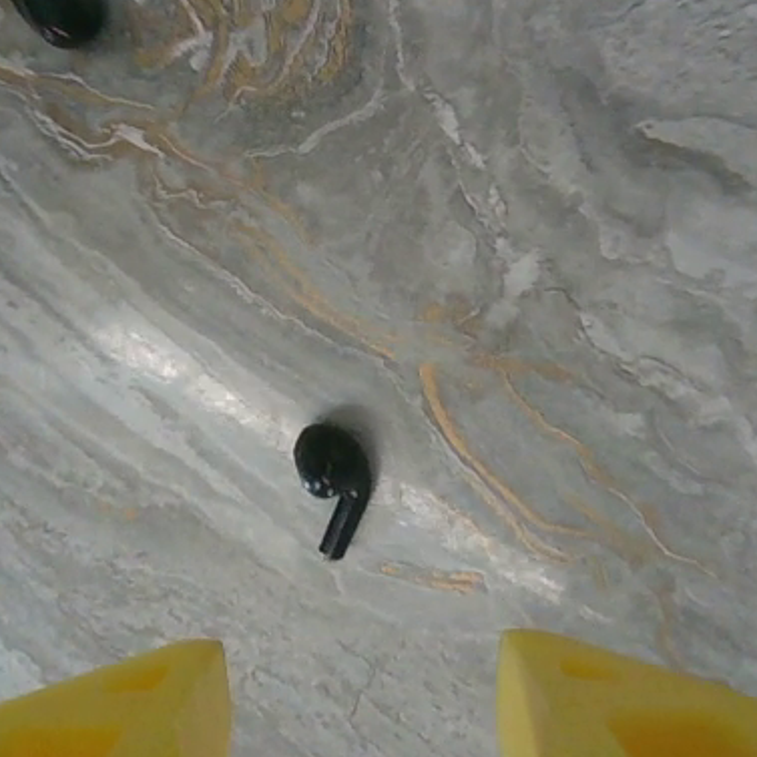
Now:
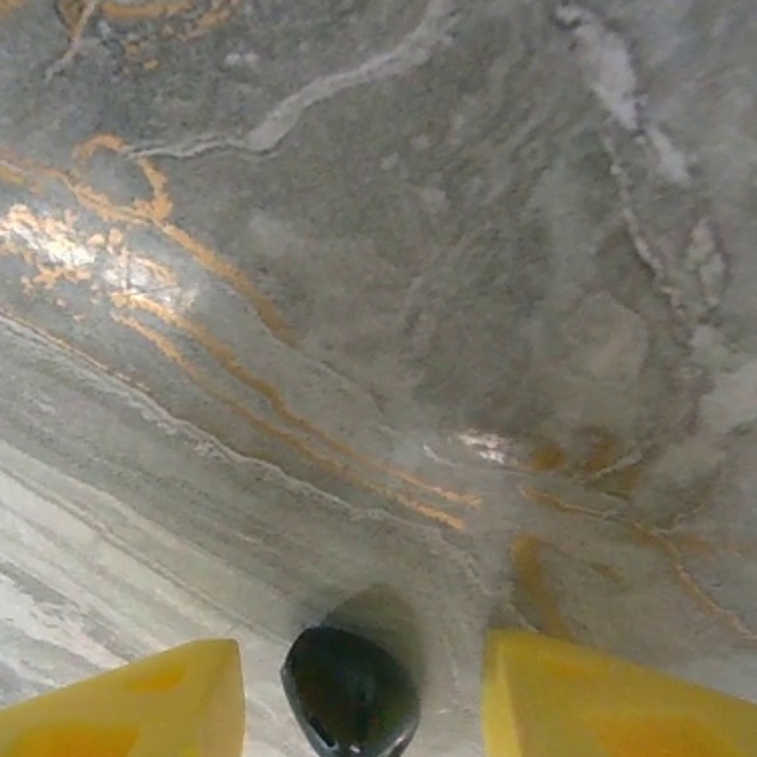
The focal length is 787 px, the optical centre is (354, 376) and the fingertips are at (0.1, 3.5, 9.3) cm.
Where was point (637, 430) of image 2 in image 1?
[475, 295]
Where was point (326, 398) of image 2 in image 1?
[327, 280]
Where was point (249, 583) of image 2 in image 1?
[281, 399]
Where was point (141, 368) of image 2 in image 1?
[238, 265]
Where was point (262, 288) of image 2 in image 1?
[299, 220]
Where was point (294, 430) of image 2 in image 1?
[311, 299]
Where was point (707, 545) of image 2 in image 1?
[518, 366]
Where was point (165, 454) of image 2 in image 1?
[245, 315]
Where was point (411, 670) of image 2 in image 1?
[367, 459]
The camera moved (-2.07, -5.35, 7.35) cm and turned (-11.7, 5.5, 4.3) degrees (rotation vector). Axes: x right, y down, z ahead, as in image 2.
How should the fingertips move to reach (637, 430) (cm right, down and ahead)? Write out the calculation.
Same point in image 1: (475, 295)
Lens distortion: small
Without the rotation = (475, 295) rotated by (11.7, -5.5, -4.3) degrees = (389, 122)
Parallax in y = 122 - 430 = -308 px
Pixels from centre = 122 - 376 = -254 px
Depth = (focal length × move down - pixels from centre × move ahead) / parallax = (787 × (-5.35) - (-254) × 7.35) / (-308) = (-4210.45 - (-1866.9)) / (-308) = -2343.55 / (-308) = 7.6 cm
Right of the camera = (x - centre x) × depth / focal length = (637 - 354) × 7.6 / 787 = 2.7 cm
Down from the camera = (y - centre y) × depth / focal length = (430 - 376) × 7.6 / 787 = 0.5 cm
Offset = (right, down, depth) - fingertips = (2.7, 0.5, 7.6) - (0.1, 3.5, 9.3) = (2.6, -3.0, -1.7) cm
Would closing now pinch that exact spot? no
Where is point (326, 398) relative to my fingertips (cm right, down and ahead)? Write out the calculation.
Same point in image 1: (327, 280)
Lens distortion: small
Without the rotation = (327, 280) rotated by (11.7, -5.5, -4.3) degrees = (234, 114)
Parallax in y = 114 - 398 = -284 px
Pixels from centre = 114 - 376 = -262 px
Depth = (focal length × move down - pixels from centre × move ahead) / parallax = (787 × (-5.35) - (-262) × 7.35) / (-284) = (-4210.45 - (-1925.7)) / (-284) = -2284.75 / (-284) = 8.0 cm
Right of the camera = (x - centre x) × depth / focal length = (326 - 354) × 8.0 / 787 = -0.3 cm
Down from the camera = (y - centre y) × depth / focal length = (398 - 376) × 8.0 / 787 = 0.2 cm
Offset = (right, down, depth) - fingertips = (-0.3, 0.2, 8.0) - (0.1, 3.5, 9.3) = (-0.4, -3.3, -1.3) cm
Would closing now pinch that exact spot? no
